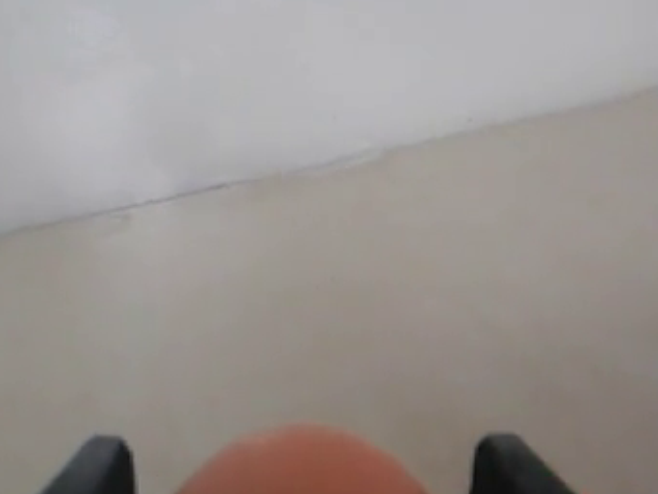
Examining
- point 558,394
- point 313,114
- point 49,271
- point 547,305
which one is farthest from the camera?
point 313,114

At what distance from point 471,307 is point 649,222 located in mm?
113

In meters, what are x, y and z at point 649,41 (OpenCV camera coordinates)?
(0.221, -0.142, 0.664)

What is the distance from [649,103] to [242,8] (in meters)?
0.283

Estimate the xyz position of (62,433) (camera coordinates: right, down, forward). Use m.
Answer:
(-0.101, 0.071, 0.359)

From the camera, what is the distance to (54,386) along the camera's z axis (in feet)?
1.308

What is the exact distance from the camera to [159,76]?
0.609 m

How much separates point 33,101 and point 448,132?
0.909ft

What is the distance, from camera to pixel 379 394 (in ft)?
1.140

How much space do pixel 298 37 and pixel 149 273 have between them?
198 mm

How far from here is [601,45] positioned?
659mm

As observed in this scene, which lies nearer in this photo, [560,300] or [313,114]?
[560,300]

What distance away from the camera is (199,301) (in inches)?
18.17

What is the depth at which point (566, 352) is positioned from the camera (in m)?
0.353

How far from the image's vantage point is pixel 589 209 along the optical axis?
1.595 ft

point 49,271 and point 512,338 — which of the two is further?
point 49,271

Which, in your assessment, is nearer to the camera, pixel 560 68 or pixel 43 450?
pixel 43 450

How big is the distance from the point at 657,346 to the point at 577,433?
64 millimetres

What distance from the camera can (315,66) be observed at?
62.6 cm

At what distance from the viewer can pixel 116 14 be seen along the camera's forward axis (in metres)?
0.589

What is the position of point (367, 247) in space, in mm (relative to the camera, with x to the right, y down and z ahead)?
(20, 0, 492)

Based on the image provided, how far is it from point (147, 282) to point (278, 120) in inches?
7.13

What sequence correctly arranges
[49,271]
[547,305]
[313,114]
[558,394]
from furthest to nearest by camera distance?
[313,114] → [49,271] → [547,305] → [558,394]
